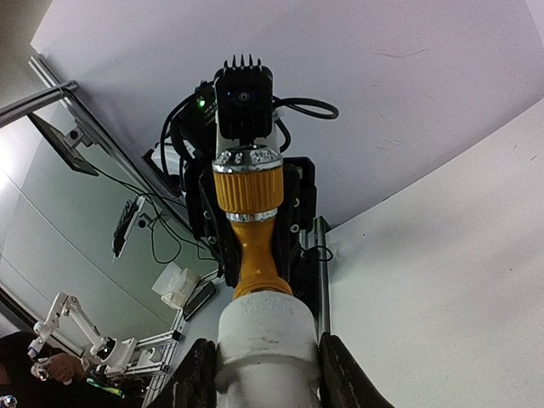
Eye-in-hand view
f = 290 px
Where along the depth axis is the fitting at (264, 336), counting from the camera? Looks like 8.6 cm.
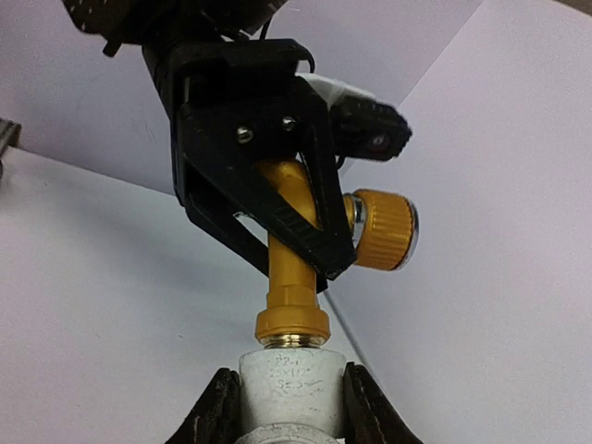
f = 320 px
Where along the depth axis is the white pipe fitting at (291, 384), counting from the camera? Looks like 8.7 cm.
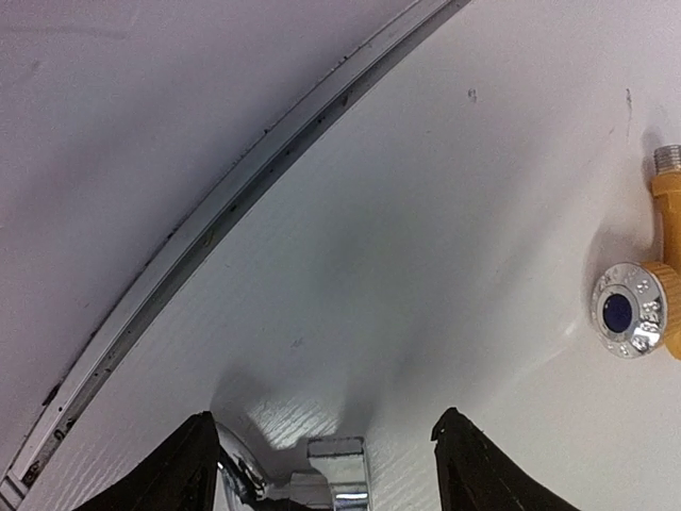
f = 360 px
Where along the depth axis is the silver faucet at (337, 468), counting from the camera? Looks like 12.6 cm.
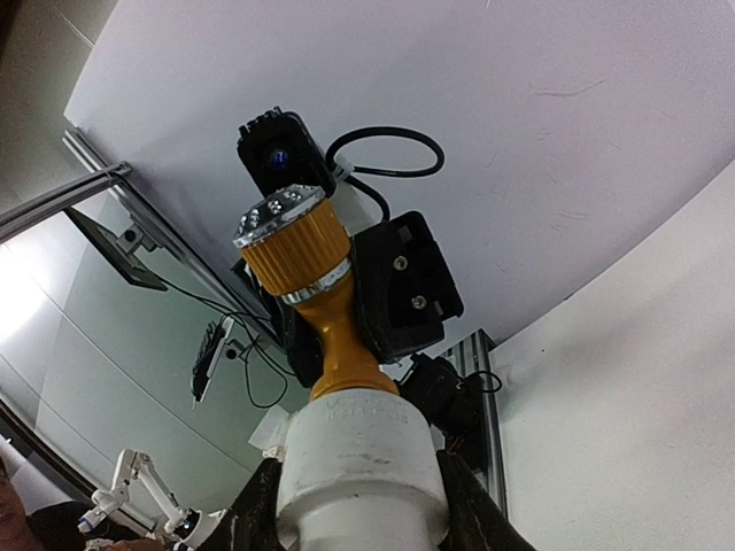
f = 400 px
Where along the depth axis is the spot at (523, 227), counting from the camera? Looks like 61.2 cm.
